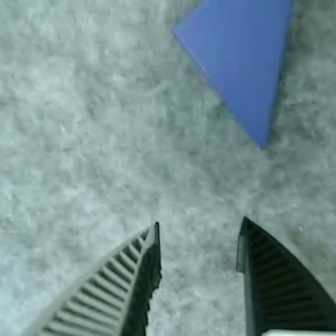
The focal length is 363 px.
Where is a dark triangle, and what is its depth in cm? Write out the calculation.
Pixel: (242, 52)
Endpoints: (191, 57), (280, 72)
Span in pixels = √((280 − 191)² + (72 − 57)²) = 90 px
Real span ≈ 2.8 cm
Depth = focal length × real span / span in pixels = 363 × 2.8 / 90 = 11.3 cm
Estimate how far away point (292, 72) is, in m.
0.121
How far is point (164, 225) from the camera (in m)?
0.139
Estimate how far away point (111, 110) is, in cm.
12.5
